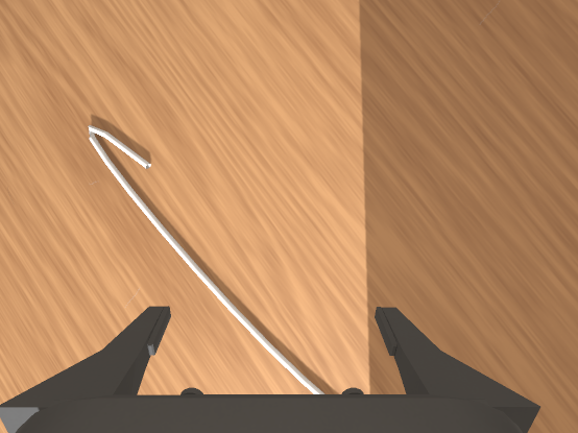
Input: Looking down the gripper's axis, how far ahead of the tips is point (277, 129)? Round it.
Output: Point (277, 129) is 11 cm ahead.
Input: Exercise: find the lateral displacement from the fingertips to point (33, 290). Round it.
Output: Maybe 17 cm left.
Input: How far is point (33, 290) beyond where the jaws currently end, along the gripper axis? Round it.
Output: About 10 cm along the axis.
